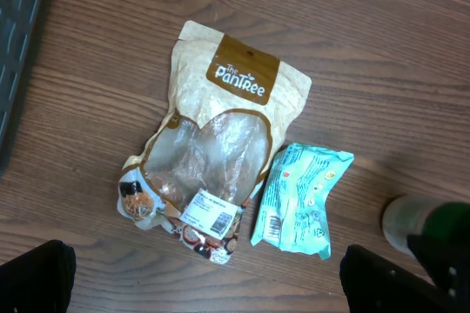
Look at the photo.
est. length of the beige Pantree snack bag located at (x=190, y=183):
21.2 centimetres
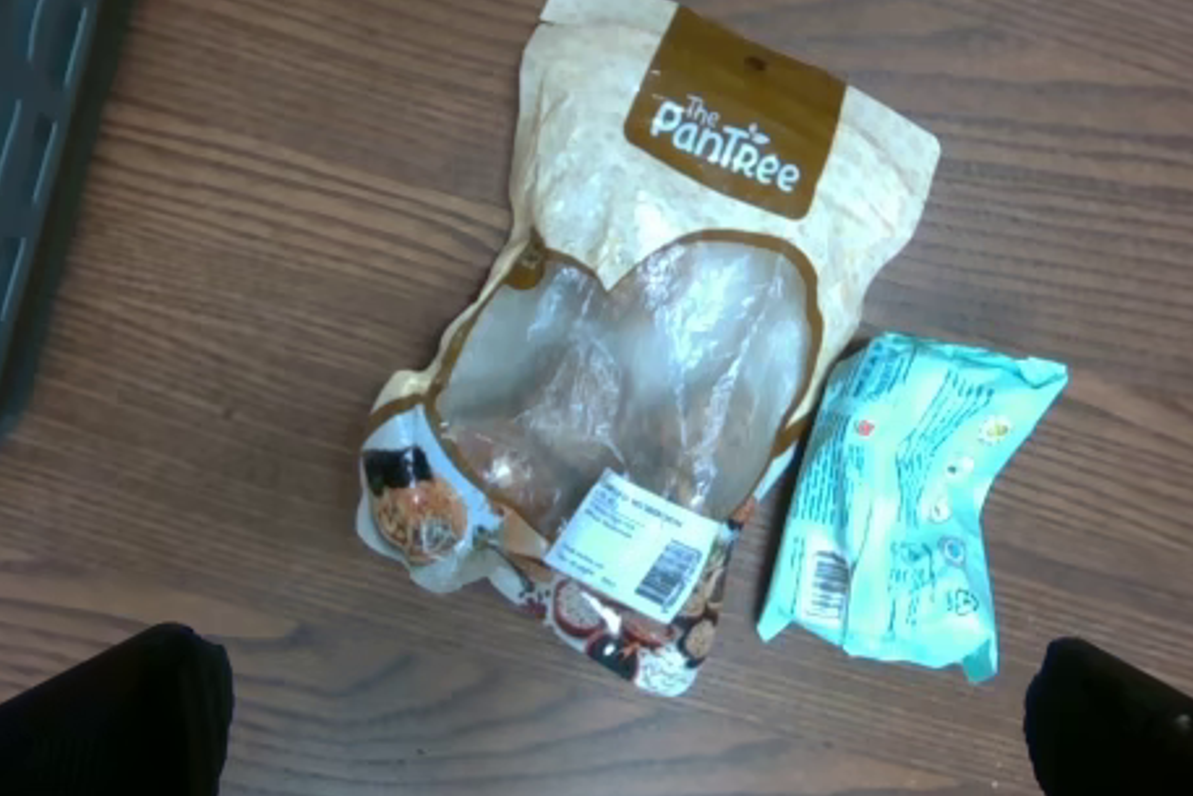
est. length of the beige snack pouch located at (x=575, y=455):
21.3 centimetres
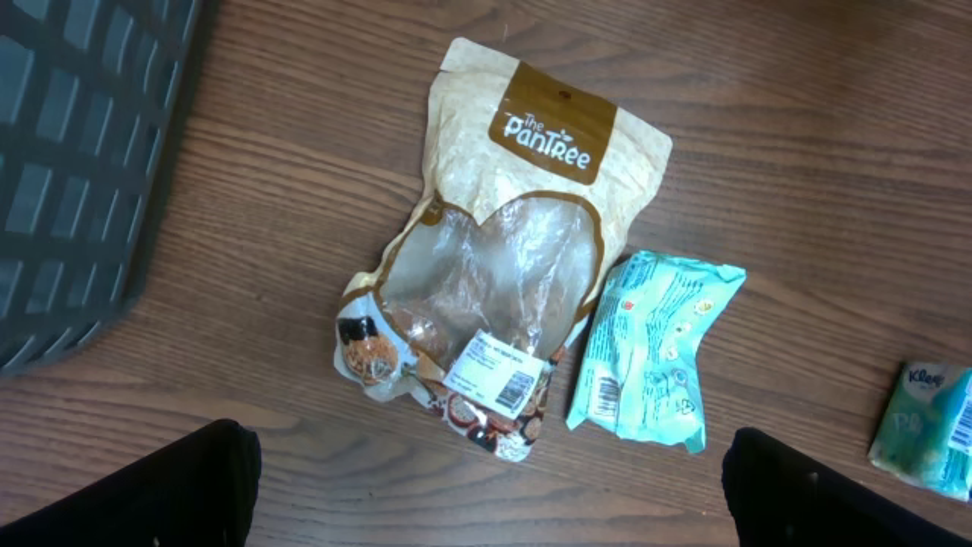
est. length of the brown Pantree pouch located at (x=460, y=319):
21.1 centimetres
